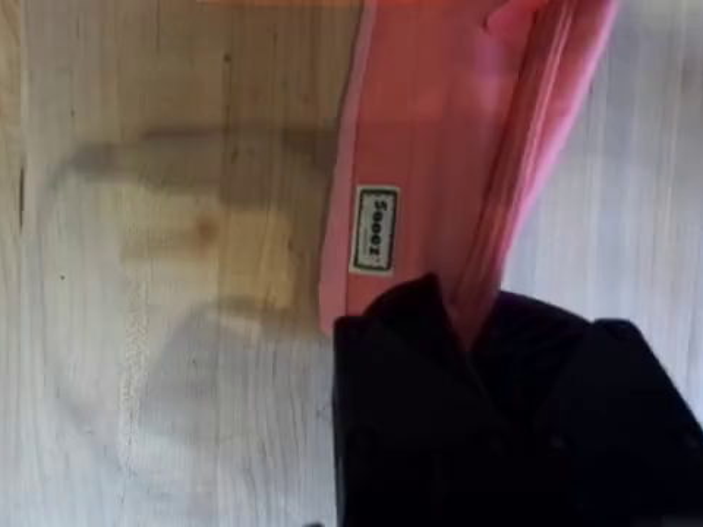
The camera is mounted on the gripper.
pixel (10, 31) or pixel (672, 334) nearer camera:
pixel (10, 31)
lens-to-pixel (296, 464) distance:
26.6 centimeters
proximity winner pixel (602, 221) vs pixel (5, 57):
pixel (5, 57)
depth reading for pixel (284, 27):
25.9 centimeters
